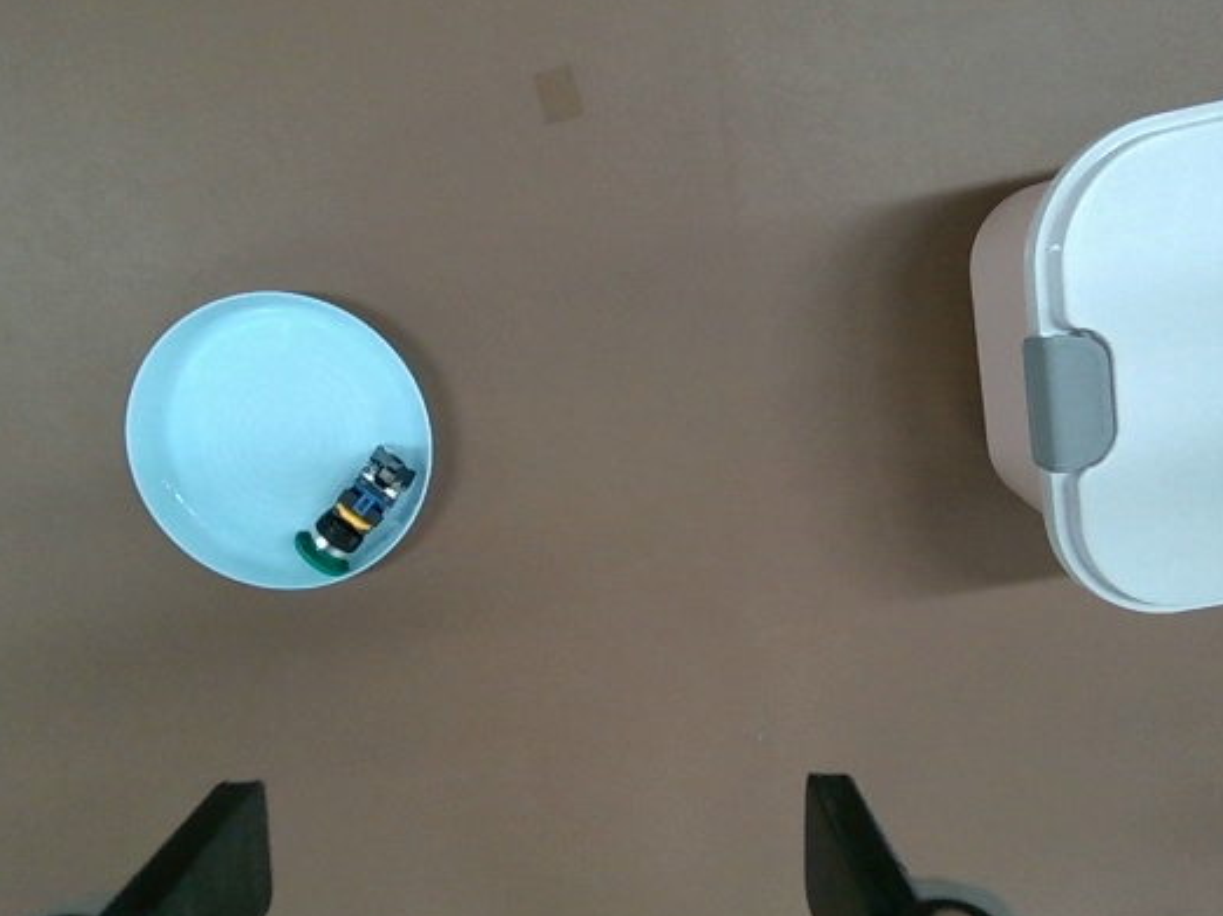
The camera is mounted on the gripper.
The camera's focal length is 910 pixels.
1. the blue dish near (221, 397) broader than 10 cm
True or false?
true
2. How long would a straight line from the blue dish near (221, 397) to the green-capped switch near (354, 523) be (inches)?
Somewhere around 4.6 in.
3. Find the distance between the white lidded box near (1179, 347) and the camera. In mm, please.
The depth is 412 mm.
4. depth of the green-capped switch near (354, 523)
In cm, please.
The green-capped switch near (354, 523) sits about 54.2 cm away.
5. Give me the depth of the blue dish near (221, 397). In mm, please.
Close to 559 mm.
